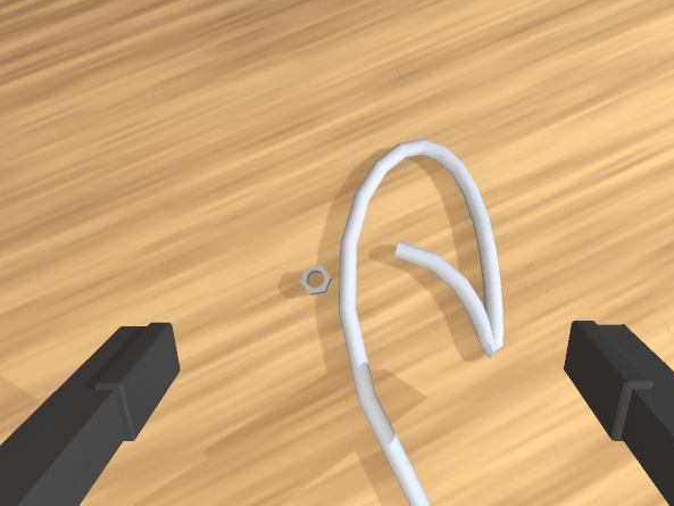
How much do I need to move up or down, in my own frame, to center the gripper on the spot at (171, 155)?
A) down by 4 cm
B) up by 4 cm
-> B) up by 4 cm
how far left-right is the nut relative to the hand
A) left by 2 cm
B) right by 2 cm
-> A) left by 2 cm
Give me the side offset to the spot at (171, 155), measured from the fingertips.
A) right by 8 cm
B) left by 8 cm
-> B) left by 8 cm
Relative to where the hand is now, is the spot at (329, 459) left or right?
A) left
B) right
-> A) left
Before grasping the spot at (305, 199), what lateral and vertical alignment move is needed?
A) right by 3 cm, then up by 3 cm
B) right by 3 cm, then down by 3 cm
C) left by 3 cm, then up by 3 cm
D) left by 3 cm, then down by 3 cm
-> C) left by 3 cm, then up by 3 cm
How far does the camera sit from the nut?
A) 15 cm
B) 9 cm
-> A) 15 cm
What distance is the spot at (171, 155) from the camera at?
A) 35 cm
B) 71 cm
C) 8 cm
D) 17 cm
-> D) 17 cm
